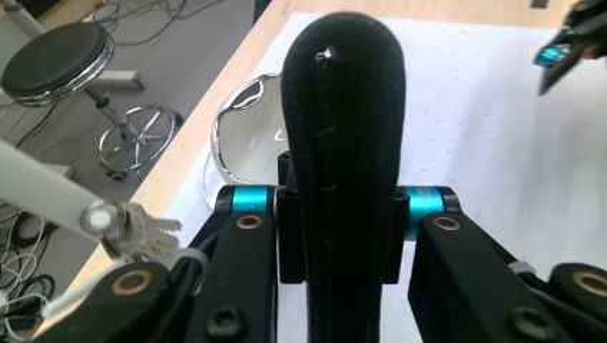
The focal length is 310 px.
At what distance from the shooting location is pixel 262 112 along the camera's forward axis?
0.30 meters

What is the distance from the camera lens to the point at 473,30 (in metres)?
0.44

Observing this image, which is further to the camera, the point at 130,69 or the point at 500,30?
the point at 130,69

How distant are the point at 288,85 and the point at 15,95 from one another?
3.610ft

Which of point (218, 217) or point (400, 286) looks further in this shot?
point (400, 286)

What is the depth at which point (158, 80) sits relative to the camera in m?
1.60

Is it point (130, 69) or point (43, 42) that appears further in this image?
point (130, 69)

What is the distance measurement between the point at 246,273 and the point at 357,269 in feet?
0.10

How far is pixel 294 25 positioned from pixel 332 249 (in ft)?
1.74

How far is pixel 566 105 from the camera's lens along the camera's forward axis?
1.157 ft

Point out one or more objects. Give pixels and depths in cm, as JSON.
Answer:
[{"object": "bowl", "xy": [246, 135], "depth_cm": 29.9}, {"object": "case", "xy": [344, 122], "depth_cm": 6.7}]

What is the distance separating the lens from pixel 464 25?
0.45 meters

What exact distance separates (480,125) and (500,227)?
5.00 inches

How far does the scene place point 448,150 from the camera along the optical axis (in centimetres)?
35.1

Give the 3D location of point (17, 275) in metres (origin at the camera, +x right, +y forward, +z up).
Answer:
(-1.055, 1.141, -0.383)

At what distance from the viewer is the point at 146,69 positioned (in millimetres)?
1670

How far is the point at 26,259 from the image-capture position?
1170mm

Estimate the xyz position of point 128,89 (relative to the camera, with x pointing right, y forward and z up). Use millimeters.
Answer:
(-918, 1615, 432)
